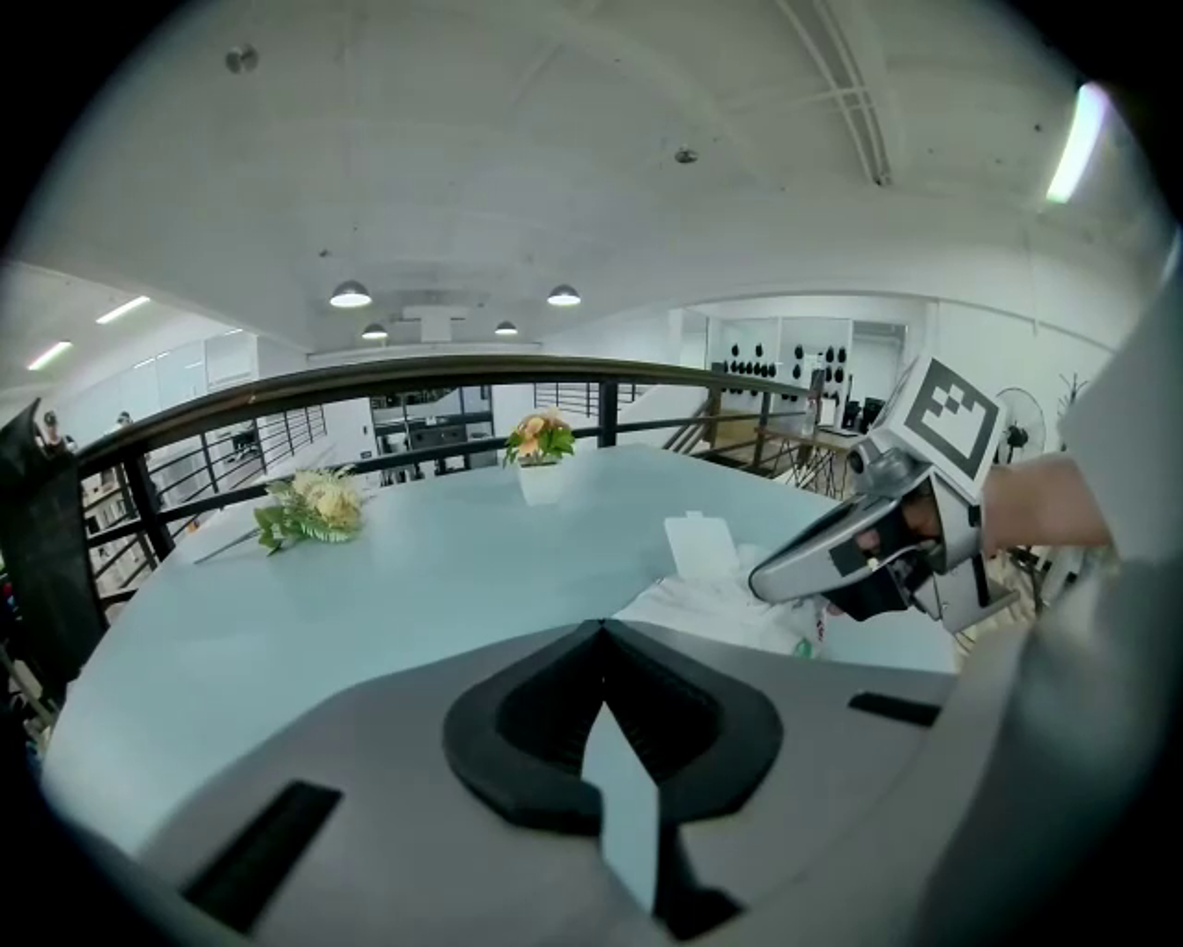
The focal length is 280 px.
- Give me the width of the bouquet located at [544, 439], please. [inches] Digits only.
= 3.9
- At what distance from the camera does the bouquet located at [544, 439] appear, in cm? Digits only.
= 40.9
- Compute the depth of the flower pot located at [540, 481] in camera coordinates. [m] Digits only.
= 0.419
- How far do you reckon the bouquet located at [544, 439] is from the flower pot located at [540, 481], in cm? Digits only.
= 6.5
